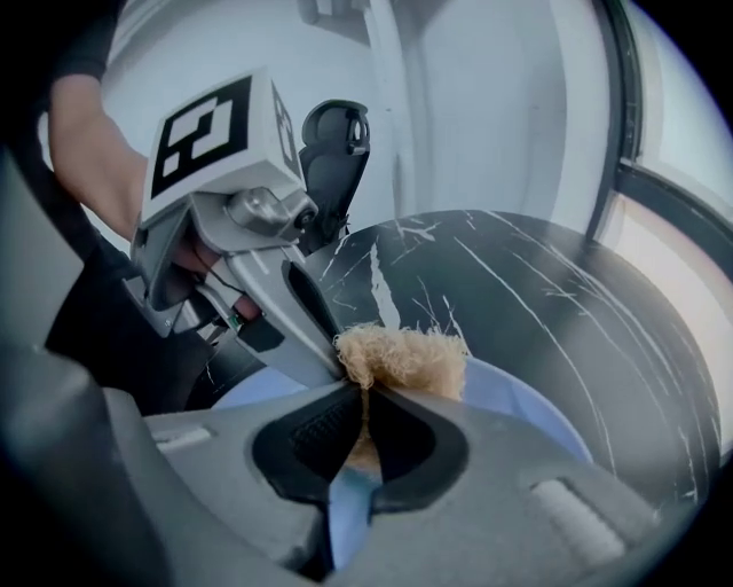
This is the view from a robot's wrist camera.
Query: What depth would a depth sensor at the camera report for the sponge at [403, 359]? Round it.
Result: 10 cm from the camera.
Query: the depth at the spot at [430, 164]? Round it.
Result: It's about 79 cm away.
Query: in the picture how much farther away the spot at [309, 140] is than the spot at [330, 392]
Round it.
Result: 31 cm farther.
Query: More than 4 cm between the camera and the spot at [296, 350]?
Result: yes
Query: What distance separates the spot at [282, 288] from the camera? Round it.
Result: About 8 cm from the camera.
